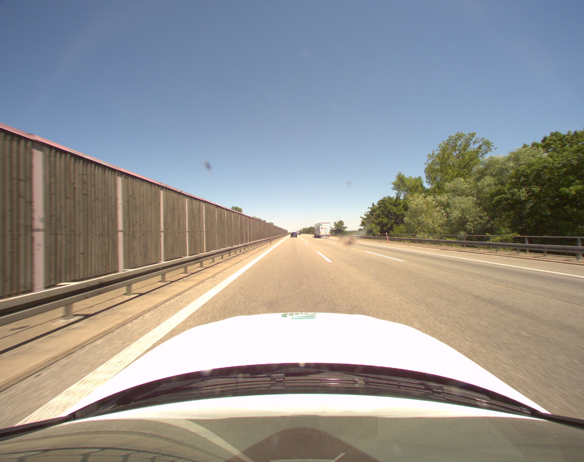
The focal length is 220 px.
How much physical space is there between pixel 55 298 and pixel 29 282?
172 centimetres

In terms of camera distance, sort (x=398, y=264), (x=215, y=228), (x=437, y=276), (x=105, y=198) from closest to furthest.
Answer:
(x=105, y=198)
(x=437, y=276)
(x=398, y=264)
(x=215, y=228)

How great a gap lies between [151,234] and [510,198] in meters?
28.9

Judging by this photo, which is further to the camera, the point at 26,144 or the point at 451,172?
the point at 451,172

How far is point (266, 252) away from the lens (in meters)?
16.4

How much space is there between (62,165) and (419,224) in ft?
105

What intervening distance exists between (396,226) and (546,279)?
3046cm

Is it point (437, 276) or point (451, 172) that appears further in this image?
point (451, 172)

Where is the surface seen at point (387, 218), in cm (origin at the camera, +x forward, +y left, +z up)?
(4418, -1857, 231)

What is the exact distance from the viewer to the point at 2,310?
2.60 m

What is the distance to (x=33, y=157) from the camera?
427 centimetres

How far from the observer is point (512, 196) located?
1940cm

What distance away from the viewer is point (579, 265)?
927cm

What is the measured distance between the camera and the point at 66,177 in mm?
4829

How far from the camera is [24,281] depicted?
4.07 m

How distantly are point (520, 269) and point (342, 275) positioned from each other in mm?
7120

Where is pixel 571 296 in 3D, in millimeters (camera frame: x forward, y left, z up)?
(4886, -6150, -1484)

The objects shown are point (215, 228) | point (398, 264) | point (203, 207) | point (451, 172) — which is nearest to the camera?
point (398, 264)

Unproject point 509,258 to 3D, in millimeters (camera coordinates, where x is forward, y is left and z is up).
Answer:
(11828, -11553, -1548)

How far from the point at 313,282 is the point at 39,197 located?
6432 mm

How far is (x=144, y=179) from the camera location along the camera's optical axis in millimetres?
7374

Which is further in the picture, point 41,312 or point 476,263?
point 476,263

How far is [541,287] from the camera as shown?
5.73m
